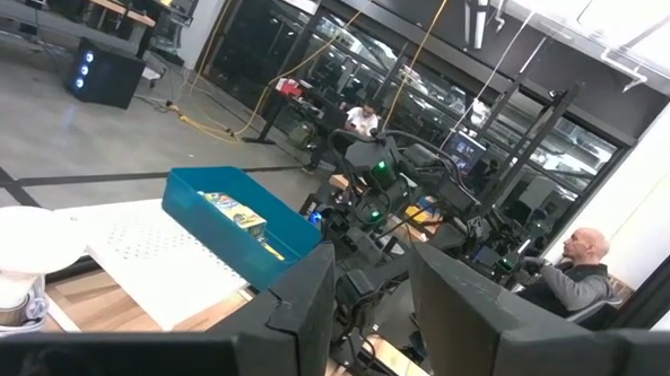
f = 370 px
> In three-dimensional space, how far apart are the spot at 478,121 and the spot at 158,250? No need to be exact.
The distance is about 441 cm.
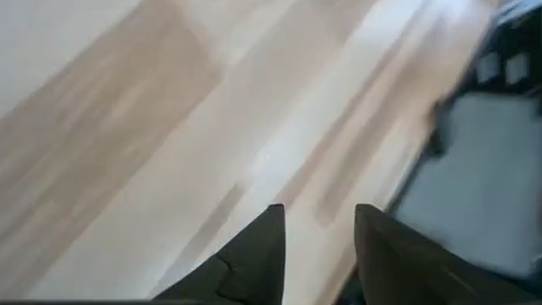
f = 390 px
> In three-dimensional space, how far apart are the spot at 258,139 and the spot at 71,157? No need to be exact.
The distance is about 9 cm.
